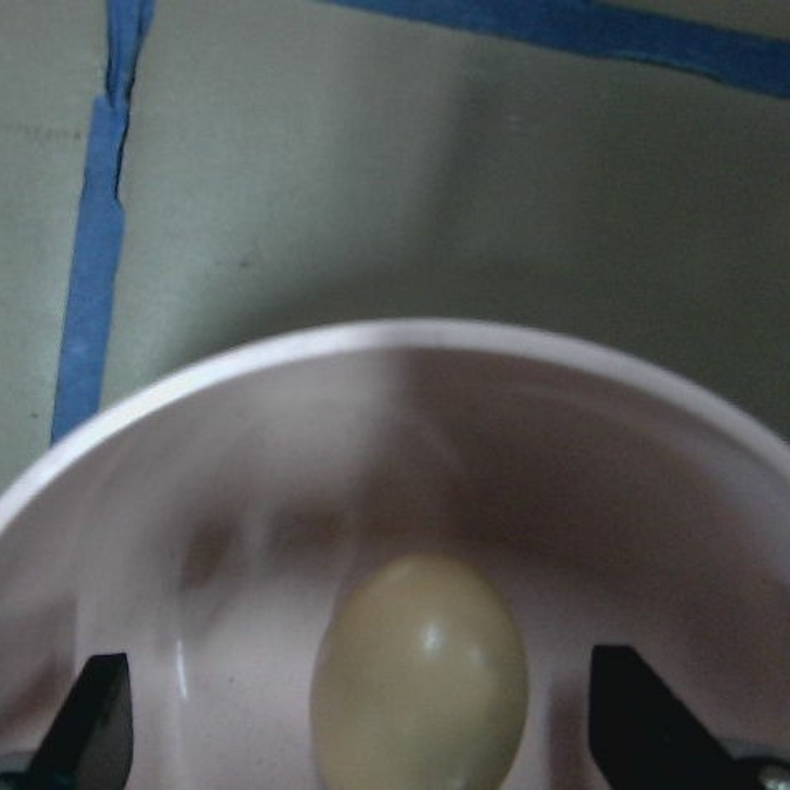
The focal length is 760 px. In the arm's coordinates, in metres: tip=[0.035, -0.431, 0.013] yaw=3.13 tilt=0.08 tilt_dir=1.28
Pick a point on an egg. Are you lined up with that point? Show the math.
Egg: at (420, 682)
Where the gripper would land: (355, 671)
Gap right in the image: about 0.012 m
Gap up in the image: about 0.008 m
Image right, in the arm's axes = (cos(yaw), sin(yaw)) = (cos(3.13), sin(3.13)) = (-1.000, 0.012)
Image up, in the arm's axes = (-sin(yaw), cos(yaw)) = (-0.012, -1.000)
Move = gap right * image right + gap up * image up = 0.012 * (-1.000, 0.012) + 0.008 * (-0.012, -1.000) = (-0.012, -0.008) m
New position = tip + move = (0.035, -0.431) + (-0.012, -0.008) = (0.023, -0.439) m
Length of the move = sqrt((-0.012)^2 + (-0.008)^2) = 0.014 m
Lined up (within 0.02 m)? 0.014 < 0.02, so yes
